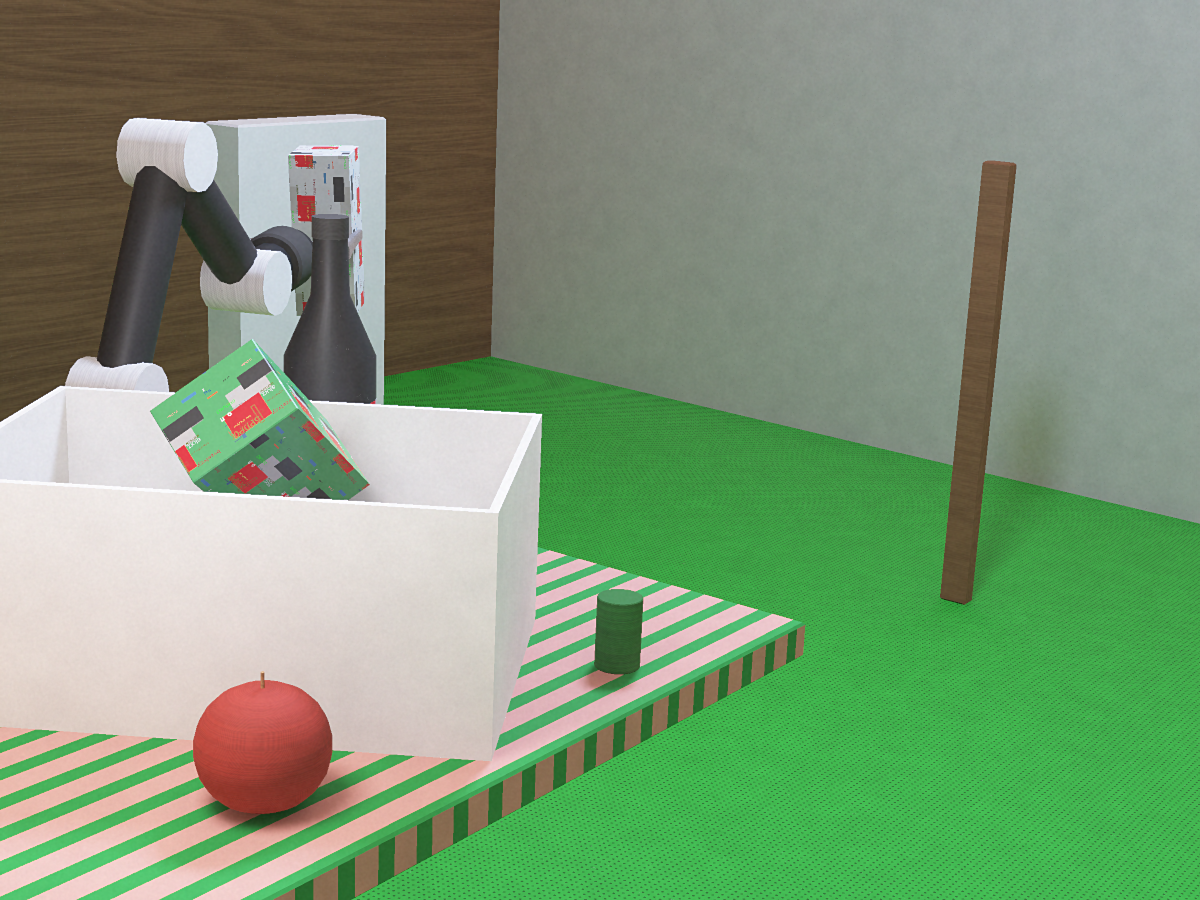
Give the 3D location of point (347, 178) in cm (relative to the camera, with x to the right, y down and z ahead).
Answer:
(-29.1, -31.3, 201.2)

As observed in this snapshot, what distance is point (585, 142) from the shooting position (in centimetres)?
505.1

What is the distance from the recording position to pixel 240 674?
3.737ft

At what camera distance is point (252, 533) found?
1113mm

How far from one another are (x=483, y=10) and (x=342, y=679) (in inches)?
167.39

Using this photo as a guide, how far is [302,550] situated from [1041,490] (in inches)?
132.79

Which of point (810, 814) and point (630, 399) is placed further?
point (630, 399)

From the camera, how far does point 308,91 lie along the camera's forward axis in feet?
15.429

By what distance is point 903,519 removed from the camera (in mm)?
3963

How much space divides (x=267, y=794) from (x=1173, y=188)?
3359 mm

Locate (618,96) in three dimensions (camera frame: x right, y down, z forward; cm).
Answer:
(5.2, -100.0, 494.1)

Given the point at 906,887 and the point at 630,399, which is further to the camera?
the point at 630,399

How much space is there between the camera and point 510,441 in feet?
4.424

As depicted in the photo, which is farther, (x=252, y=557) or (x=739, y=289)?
(x=739, y=289)

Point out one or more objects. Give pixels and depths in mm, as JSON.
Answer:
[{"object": "box", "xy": [256, 433], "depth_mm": 1174}]

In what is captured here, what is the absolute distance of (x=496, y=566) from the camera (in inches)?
43.57

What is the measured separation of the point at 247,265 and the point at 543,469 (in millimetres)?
2472

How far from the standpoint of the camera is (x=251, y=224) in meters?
2.885
